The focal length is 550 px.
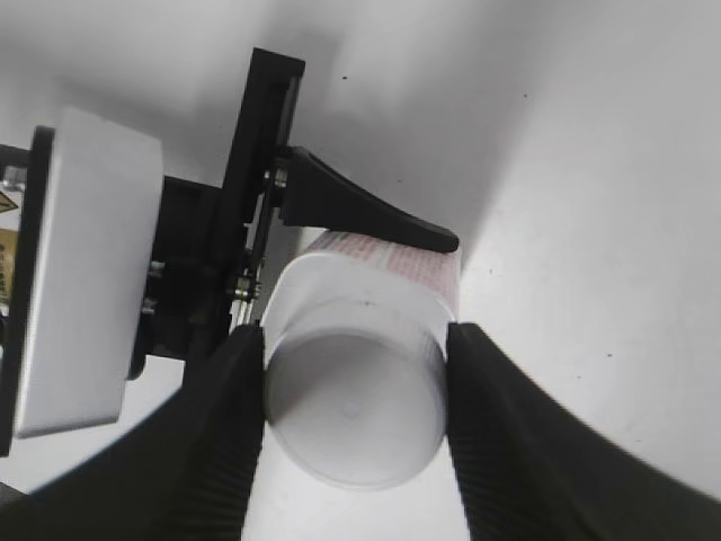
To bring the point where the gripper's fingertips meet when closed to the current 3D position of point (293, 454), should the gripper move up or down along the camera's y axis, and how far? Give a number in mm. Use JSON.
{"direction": "down", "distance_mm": 19}

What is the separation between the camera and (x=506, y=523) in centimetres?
8.1

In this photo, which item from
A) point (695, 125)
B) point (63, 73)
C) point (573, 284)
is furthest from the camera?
point (63, 73)

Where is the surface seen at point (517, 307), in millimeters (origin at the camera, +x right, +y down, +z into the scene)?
(69, 26, 248)

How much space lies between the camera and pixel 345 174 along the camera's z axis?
0.815 ft

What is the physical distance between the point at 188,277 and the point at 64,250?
56 millimetres

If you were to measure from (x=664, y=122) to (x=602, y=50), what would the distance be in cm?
3.7

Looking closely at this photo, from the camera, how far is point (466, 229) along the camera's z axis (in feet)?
0.800

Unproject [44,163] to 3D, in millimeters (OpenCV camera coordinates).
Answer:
(-64, -17, 113)

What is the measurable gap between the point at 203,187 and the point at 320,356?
9.4 cm

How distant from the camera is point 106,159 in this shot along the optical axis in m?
0.117

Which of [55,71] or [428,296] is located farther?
[55,71]

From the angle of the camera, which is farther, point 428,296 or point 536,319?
point 536,319

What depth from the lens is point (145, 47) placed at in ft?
0.823

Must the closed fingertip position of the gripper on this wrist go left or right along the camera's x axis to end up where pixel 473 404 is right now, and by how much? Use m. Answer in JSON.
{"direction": "right", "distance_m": 0.021}

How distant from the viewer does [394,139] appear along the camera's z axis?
24.0cm

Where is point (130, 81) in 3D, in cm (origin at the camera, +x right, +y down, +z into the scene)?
(-10.7, -7.7, 25.6)

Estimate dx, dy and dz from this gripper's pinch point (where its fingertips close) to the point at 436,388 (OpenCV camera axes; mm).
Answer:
(16, 3, -8)

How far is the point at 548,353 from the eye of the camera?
0.822 feet

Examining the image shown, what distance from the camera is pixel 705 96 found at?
212 mm

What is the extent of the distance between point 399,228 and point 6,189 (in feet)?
0.421

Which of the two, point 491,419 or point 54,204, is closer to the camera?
point 491,419

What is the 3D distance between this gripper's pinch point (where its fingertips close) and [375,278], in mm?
43

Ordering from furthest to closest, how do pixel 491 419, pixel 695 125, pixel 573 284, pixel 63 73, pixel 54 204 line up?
pixel 63 73 → pixel 573 284 → pixel 695 125 → pixel 54 204 → pixel 491 419

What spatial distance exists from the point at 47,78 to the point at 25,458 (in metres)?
0.218

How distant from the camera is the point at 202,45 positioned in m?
0.246

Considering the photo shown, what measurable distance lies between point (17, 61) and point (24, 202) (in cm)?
19.5
